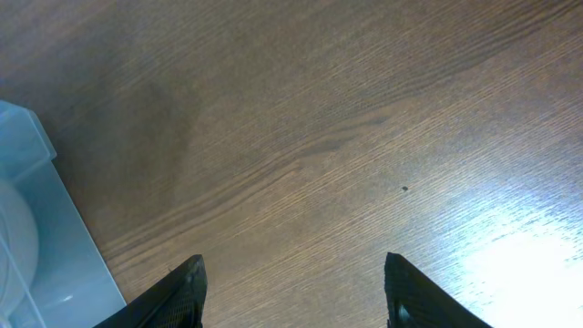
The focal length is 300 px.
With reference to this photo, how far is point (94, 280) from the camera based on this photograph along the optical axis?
12.91 inches

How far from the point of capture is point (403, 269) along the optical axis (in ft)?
0.27

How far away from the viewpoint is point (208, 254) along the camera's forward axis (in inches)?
12.31

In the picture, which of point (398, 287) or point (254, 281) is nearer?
point (398, 287)

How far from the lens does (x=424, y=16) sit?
296mm

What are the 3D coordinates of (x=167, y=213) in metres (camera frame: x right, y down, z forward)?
(-0.132, 0.055, 0.321)

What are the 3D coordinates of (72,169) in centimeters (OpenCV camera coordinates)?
(-25.0, 0.7, 33.9)

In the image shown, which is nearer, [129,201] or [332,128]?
[332,128]

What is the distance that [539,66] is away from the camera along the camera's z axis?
11.01 inches

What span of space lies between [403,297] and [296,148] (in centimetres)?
23.4

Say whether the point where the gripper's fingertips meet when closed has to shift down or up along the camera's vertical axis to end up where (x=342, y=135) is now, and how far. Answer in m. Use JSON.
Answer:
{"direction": "up", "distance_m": 0.063}

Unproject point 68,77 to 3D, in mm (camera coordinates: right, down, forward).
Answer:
(-260, -101, 346)

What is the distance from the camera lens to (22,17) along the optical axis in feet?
1.18

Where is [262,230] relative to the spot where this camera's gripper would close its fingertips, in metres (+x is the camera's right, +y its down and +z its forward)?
(-0.027, 0.035, 0.212)

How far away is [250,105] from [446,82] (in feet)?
0.66

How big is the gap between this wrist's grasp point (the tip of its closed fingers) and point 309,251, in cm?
21.3

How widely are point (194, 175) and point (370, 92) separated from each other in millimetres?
204

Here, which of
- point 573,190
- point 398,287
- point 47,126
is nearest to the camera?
point 398,287

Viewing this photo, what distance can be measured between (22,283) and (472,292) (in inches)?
18.26

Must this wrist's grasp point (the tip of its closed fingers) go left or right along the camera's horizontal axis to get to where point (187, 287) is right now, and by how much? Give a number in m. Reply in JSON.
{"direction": "left", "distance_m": 0.027}

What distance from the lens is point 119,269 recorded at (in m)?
0.33

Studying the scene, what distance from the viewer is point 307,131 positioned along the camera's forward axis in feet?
1.00

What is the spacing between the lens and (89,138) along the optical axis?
338 mm

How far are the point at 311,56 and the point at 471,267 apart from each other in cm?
26.1

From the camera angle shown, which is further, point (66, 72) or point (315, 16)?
point (66, 72)

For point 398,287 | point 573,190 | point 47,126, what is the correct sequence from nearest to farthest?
1. point 398,287
2. point 573,190
3. point 47,126

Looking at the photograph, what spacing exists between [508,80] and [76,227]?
0.48m
